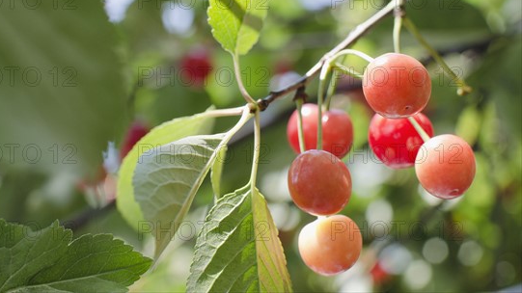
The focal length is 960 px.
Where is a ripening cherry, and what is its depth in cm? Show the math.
Location: (397, 86)
Edges: (363, 73), (428, 97)
Apparent size = √((428 − 363)² + (97 − 73)²) = 69 px
Actual size ≈ 1.8 cm
Distance from the camera = focal length × actual size / apparent size = 960 × 1.8 / 69 = 25.0 cm
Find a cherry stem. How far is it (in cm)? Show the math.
Location: (321, 103)
Edges: (318, 148), (325, 62)
Apparent size = √((325 − 318)² + (148 − 62)²) = 86 px
Actual size ≈ 2.3 cm
Distance from the camera = focal length × actual size / apparent size = 960 × 2.3 / 86 = 25.7 cm
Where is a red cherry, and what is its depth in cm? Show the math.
Location: (397, 139)
Edges: (370, 145), (432, 132)
Apparent size = √((432 − 370)² + (145 − 132)²) = 63 px
Actual size ≈ 1.8 cm
Distance from the camera = focal length × actual size / apparent size = 960 × 1.8 / 63 = 27.4 cm
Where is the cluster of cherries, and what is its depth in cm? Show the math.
Location: (387, 144)
Edges: (298, 246), (429, 78)
Apparent size = √((429 − 298)² + (246 − 78)²) = 213 px
Actual size ≈ 5.6 cm
Distance from the camera = focal length × actual size / apparent size = 960 × 5.6 / 213 = 25.2 cm
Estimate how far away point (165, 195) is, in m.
0.255
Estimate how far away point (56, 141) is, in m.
0.169
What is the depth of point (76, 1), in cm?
17.3
